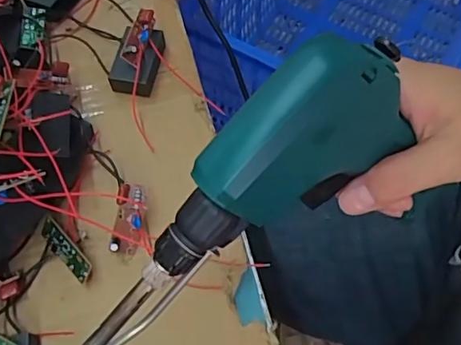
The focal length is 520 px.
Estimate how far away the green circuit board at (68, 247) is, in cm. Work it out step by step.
Opposite edges: (43, 223), (89, 278)
Actual span ≈ 4.3 cm
Span in the image = √((89 - 43)² + (278 - 223)²) = 72 px
Distance from the camera = focal length × actual span / span in the image = 520 × 4.3 / 72 = 31.1 cm
